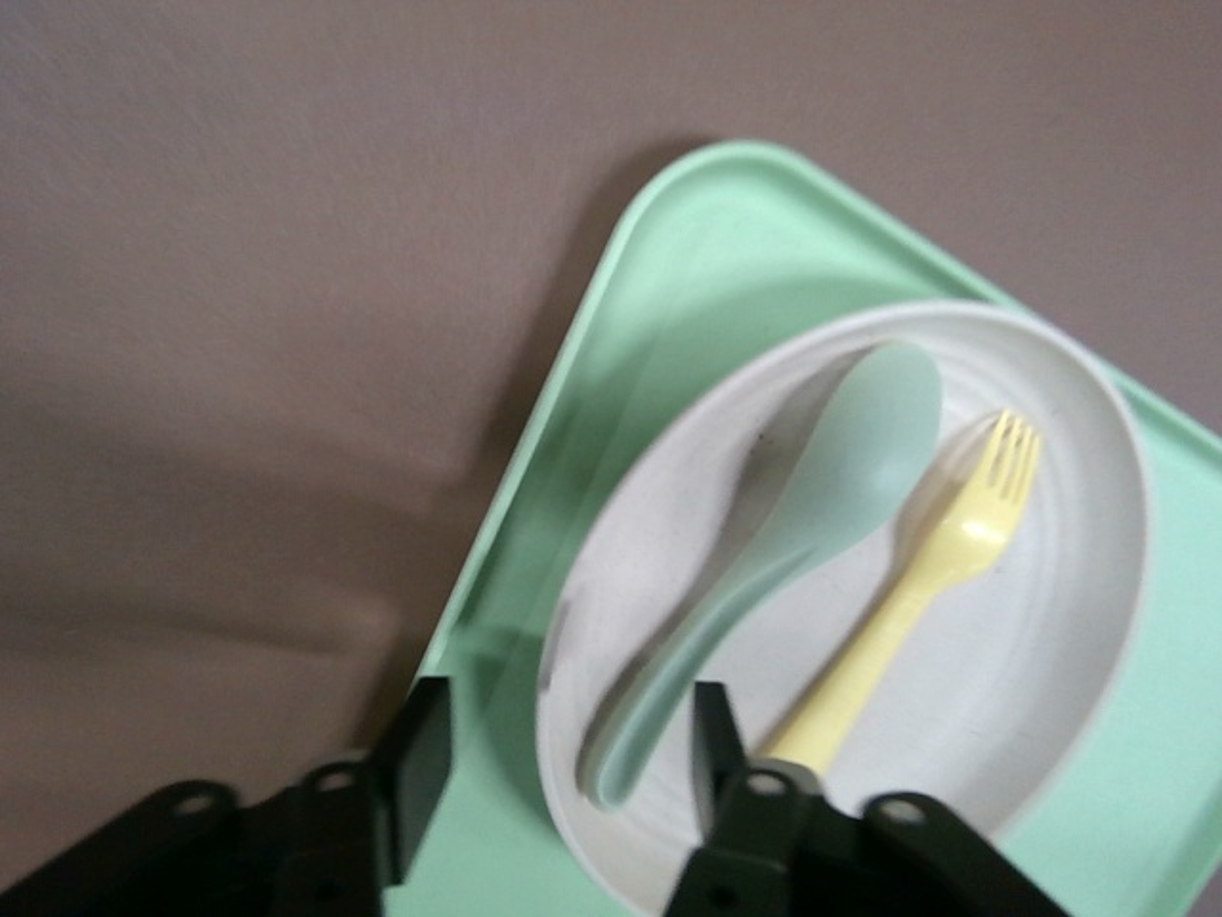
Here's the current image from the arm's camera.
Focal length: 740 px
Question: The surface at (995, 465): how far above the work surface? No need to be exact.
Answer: 2 centimeters.

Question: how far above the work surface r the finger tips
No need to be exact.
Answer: 4 centimeters.

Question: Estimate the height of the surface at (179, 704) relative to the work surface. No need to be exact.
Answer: 0 centimeters.

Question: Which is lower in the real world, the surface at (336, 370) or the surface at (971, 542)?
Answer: The surface at (336, 370).

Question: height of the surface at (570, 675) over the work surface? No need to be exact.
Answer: 2 centimeters.

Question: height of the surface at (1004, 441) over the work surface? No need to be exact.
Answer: 2 centimeters.

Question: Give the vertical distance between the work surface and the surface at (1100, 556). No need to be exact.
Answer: 2 centimeters.

